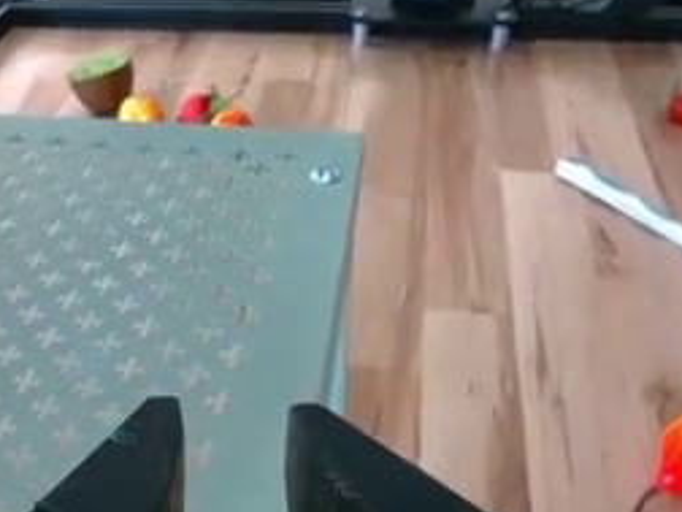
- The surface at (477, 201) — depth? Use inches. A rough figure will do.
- 22 in
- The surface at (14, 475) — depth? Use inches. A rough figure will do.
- 7 in
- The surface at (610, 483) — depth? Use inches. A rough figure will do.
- 15 in
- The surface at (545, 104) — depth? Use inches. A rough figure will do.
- 26 in
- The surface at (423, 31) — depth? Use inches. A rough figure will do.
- 29 in
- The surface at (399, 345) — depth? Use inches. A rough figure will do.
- 18 in
